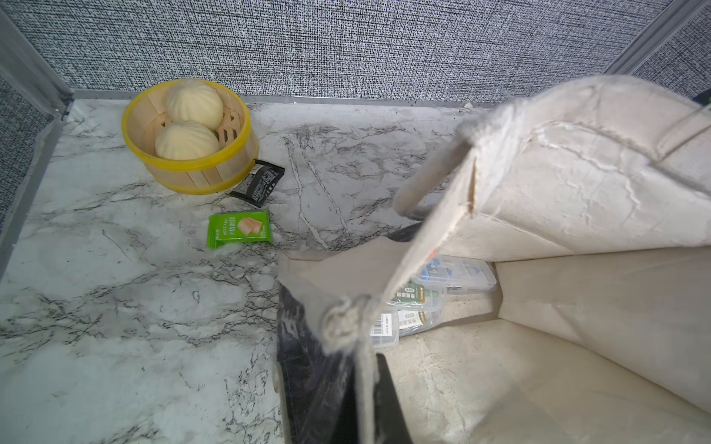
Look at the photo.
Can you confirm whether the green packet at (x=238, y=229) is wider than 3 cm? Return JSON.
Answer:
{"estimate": true}
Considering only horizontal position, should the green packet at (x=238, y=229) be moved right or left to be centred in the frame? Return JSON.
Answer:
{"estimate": "right"}
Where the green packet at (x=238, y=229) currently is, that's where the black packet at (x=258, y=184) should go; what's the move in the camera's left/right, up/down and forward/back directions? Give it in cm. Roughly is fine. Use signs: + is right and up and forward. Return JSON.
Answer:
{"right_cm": -2, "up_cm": -6, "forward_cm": -3}
